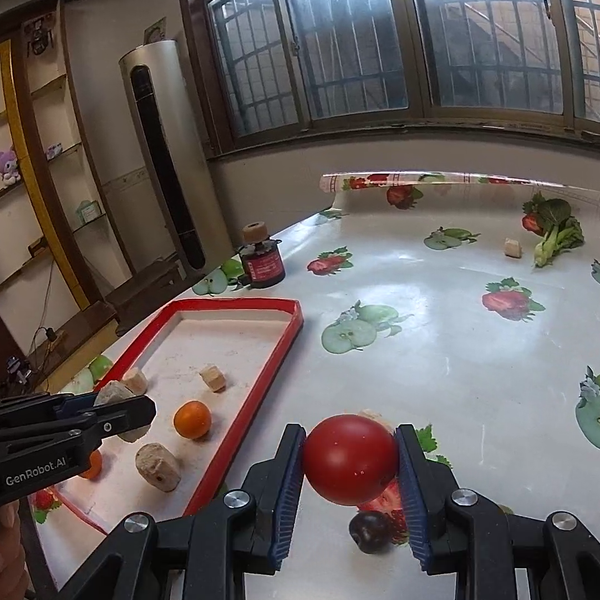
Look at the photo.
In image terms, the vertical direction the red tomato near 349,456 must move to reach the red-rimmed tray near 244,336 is up.
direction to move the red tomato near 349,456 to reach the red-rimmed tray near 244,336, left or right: left
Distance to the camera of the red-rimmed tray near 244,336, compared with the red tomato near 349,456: farther.
